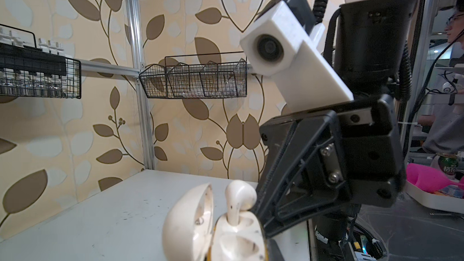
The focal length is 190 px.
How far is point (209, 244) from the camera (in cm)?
7.3
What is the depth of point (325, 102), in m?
0.15
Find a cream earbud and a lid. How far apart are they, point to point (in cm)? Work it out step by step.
Cream earbud: pixel (240, 194), depth ≈ 9.9 cm
Lid: pixel (189, 218), depth ≈ 6.6 cm
Difference in the image plane ≈ 1.8 cm
Depth difference = 9.9 − 6.6 = 3.3 cm
Straight-line distance = √(difference in the image plane² + depth difference²) = √(1.8² + 3.3²) = 3.8 cm
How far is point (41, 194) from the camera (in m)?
0.55
